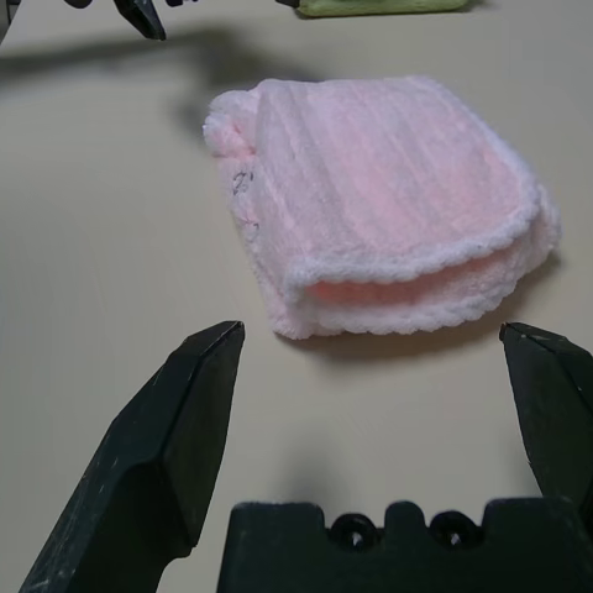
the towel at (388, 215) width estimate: 14.3 cm.
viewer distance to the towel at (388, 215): 19.5 cm.
